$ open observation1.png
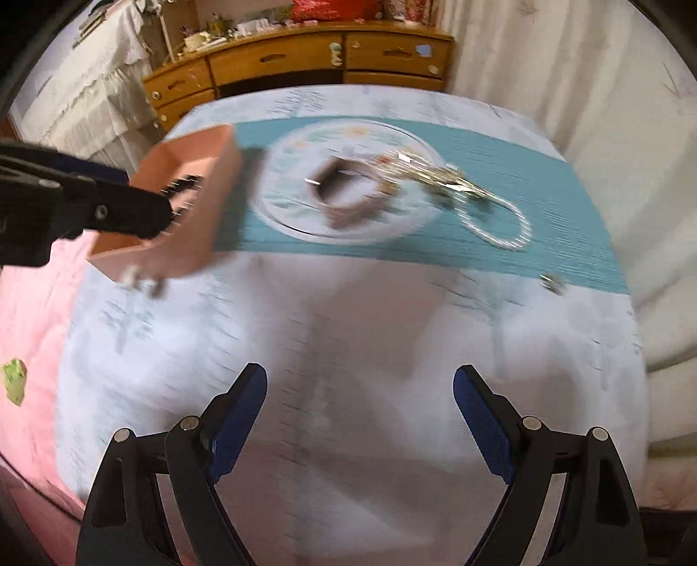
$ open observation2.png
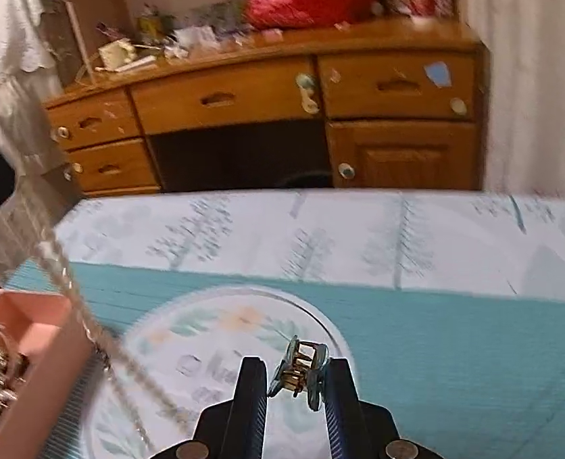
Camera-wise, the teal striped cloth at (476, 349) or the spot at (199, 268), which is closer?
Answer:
the teal striped cloth at (476, 349)
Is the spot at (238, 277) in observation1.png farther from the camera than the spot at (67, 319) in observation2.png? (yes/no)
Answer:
no
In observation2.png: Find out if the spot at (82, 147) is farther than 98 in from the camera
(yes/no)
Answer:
no
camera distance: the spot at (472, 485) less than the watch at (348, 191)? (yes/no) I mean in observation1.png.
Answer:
yes
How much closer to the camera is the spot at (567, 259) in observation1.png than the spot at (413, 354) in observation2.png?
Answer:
2.8 in
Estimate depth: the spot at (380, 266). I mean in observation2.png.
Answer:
around 13.6 in
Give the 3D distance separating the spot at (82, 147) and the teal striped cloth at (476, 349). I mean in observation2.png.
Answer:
around 49.1 in
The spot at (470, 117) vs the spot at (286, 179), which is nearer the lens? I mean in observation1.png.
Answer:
the spot at (286, 179)
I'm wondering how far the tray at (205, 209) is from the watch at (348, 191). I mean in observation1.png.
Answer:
around 5.1 in
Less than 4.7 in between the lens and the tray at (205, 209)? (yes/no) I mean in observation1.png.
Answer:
no
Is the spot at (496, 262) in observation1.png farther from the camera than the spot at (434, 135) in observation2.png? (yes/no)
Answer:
no
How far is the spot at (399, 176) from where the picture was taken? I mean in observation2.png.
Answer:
around 38.0 in
